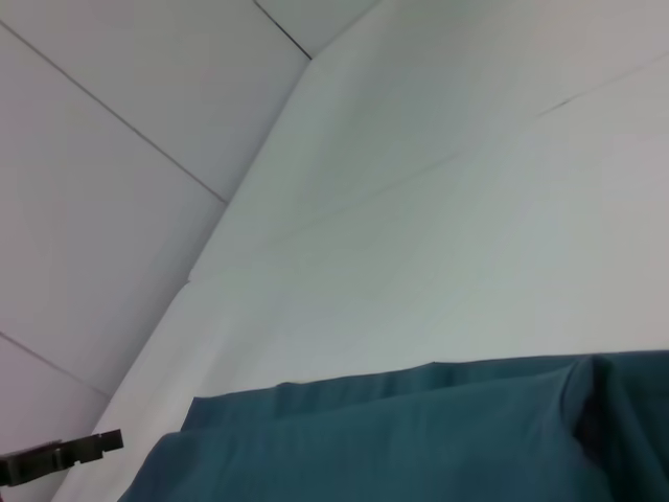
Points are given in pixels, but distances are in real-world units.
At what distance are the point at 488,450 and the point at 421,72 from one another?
59.1 cm

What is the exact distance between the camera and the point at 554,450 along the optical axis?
0.957ft

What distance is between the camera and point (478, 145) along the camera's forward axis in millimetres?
576

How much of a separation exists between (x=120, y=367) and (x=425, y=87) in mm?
638

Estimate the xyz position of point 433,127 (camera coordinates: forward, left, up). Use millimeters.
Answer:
(678, -99, 137)

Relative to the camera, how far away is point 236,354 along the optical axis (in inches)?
27.39

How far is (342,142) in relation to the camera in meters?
0.88

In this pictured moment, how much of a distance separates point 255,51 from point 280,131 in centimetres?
22.5

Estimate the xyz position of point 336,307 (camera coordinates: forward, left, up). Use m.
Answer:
(0.586, 0.004, -0.049)

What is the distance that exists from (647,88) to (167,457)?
494 millimetres

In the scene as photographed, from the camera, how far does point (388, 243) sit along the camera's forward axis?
58.9 cm

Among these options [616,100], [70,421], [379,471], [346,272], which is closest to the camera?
[379,471]

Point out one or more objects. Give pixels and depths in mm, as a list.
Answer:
- shirt [418, 438]: 370 mm

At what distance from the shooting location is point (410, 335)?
47.1 cm

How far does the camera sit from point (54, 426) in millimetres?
932

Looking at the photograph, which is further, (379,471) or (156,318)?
(156,318)

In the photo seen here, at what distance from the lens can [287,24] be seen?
1.34 m

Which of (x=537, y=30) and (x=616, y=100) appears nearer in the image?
(x=616, y=100)
